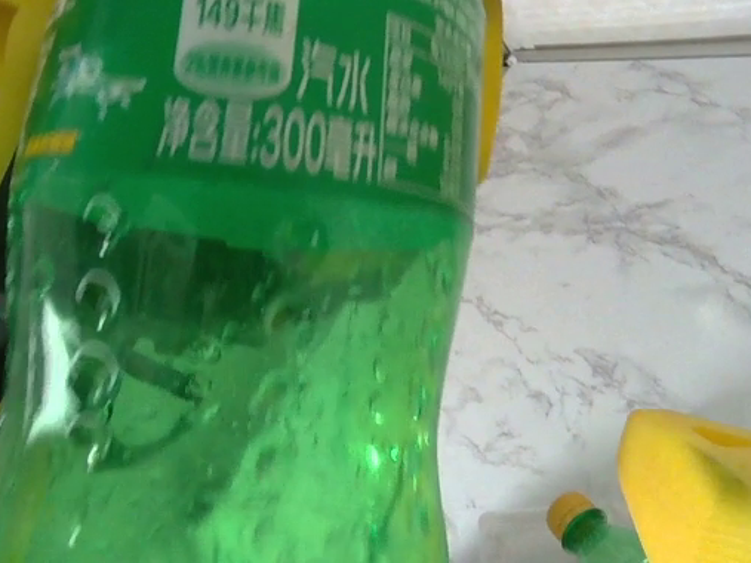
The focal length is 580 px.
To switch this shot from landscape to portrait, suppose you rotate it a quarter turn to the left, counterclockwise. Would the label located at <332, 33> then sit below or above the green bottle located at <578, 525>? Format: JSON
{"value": "below"}
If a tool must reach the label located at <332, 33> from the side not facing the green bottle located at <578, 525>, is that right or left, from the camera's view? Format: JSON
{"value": "left"}
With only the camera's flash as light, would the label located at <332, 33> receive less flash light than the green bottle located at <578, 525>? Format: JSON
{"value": "no"}
